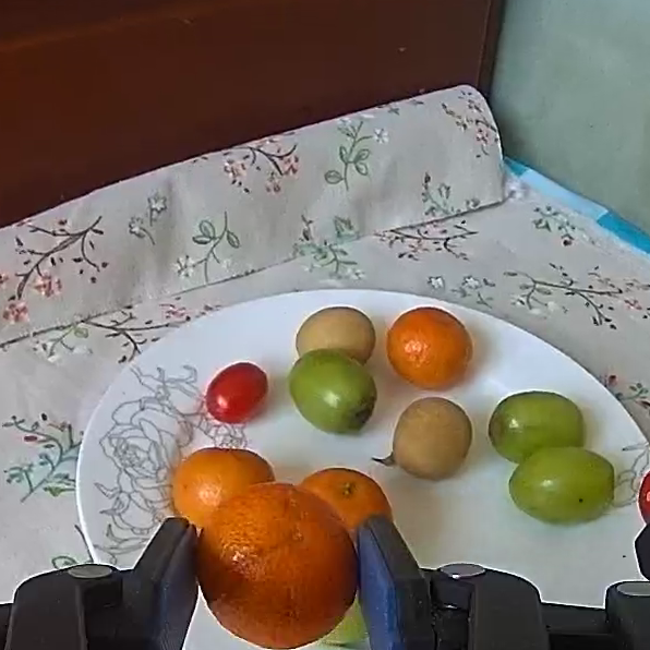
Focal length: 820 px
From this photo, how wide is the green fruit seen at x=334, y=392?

3.1 cm.

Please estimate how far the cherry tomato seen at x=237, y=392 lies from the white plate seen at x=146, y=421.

3.4 cm.

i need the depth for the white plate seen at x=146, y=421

28.4 cm.

